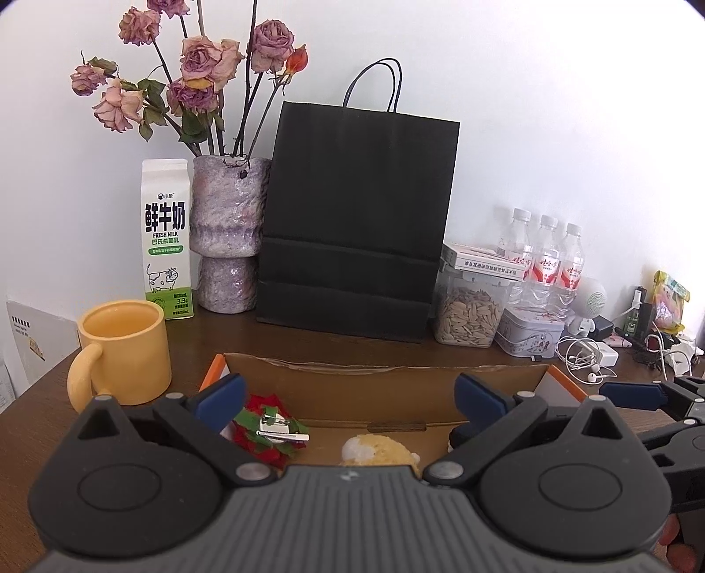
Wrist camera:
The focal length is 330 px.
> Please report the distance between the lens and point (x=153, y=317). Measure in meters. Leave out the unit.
0.296
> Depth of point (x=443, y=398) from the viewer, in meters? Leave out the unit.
0.293
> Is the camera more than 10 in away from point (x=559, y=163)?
Yes.
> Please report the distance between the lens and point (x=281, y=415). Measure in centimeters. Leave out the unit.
24.9
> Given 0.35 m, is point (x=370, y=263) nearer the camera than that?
No.
